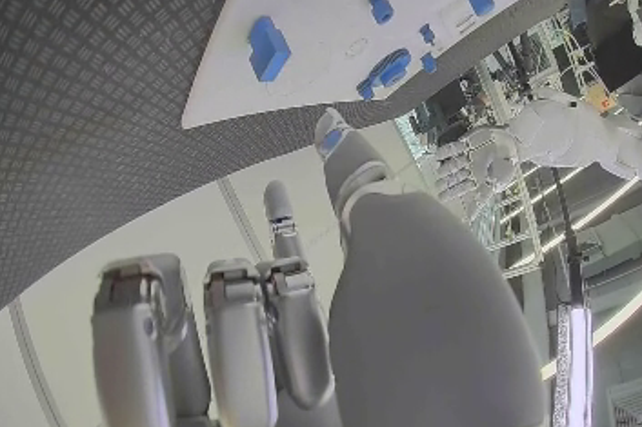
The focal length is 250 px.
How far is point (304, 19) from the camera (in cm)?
13.2
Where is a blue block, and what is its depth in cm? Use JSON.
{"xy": [270, 46], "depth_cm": 11.3}
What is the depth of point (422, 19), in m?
0.213
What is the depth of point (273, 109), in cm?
23.3
